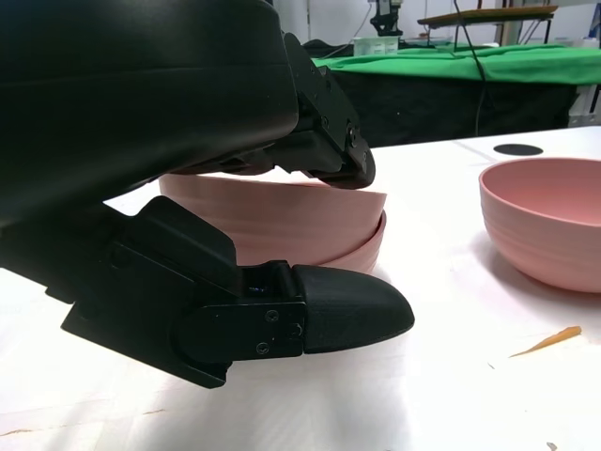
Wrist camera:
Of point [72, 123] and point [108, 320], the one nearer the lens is point [72, 123].
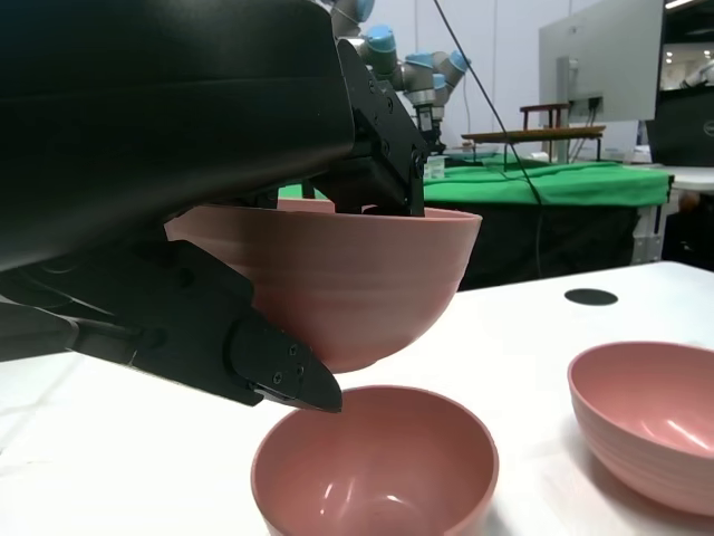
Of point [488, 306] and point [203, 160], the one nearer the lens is point [203, 160].
